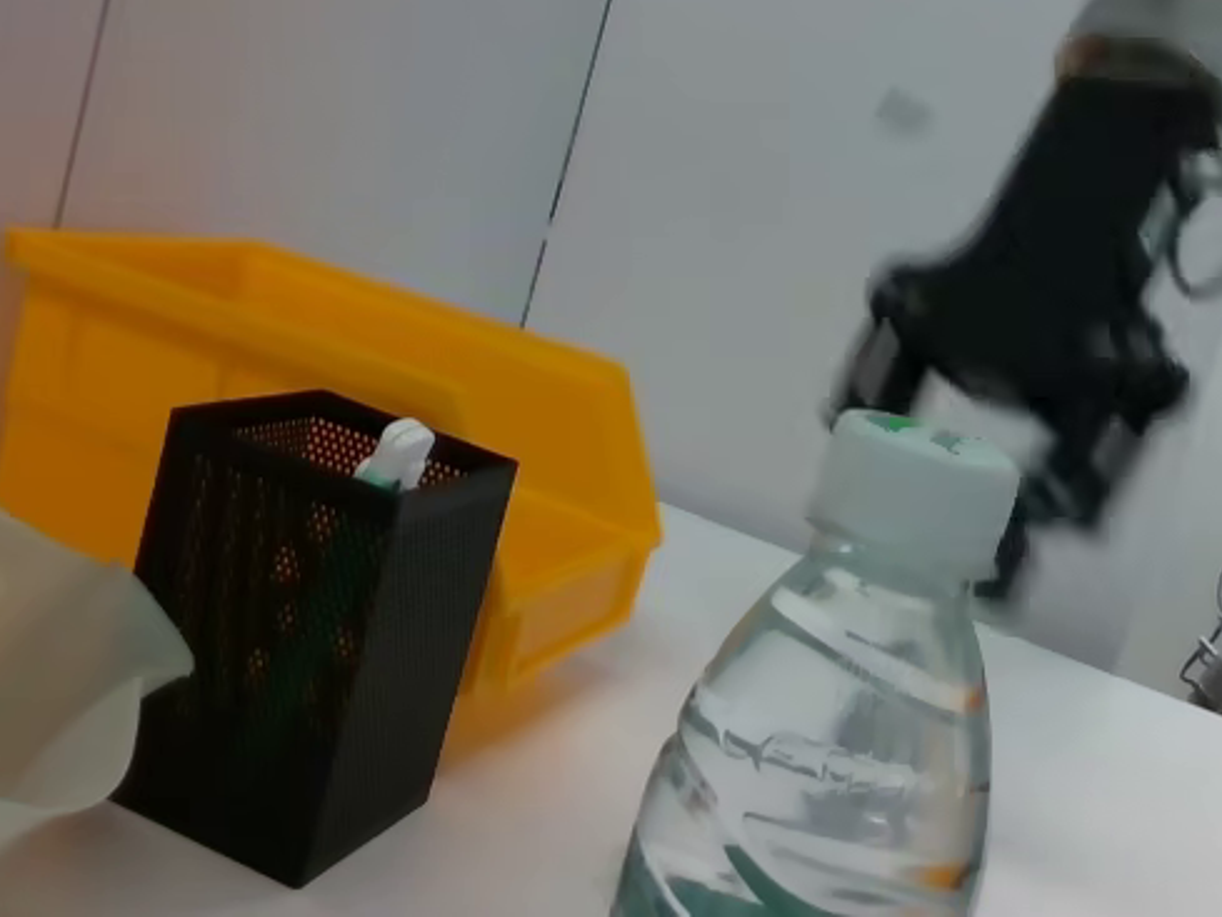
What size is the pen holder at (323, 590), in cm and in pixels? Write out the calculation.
True size ≈ 13.3 cm
Edge pixels: (237, 858), (354, 404)
Size in pixels = √((354 - 237)² + (858 - 404)²) = 469 px
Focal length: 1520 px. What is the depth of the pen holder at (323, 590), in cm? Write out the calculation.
Distance = focal length × true size / size in pixels = 1520 × 13.3 / 469 = 43.1 cm
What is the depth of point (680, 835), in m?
0.246
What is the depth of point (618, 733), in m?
0.561
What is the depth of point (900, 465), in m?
0.244
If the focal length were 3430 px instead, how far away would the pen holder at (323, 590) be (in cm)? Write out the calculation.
Distance = focal length × true size / size in pixels = 3430 × 13.3 / 469 = 97.3 cm
